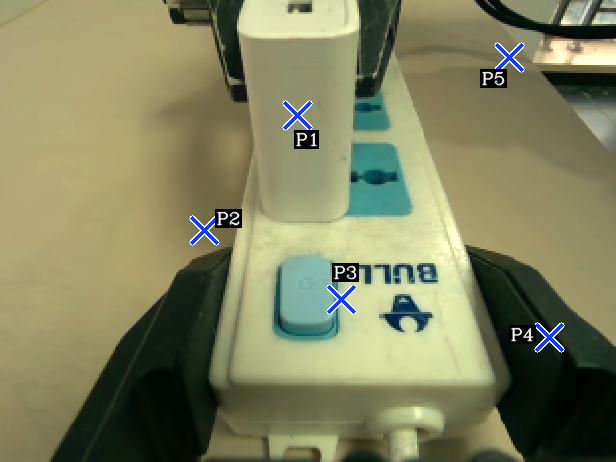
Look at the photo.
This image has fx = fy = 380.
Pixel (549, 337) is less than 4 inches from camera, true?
Yes.

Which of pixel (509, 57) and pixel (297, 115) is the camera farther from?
pixel (509, 57)

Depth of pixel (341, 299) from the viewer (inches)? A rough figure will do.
3

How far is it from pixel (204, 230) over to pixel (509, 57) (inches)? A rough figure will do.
10

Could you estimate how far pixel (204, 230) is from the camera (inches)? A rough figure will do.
6

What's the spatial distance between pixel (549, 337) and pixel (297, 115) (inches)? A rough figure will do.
2

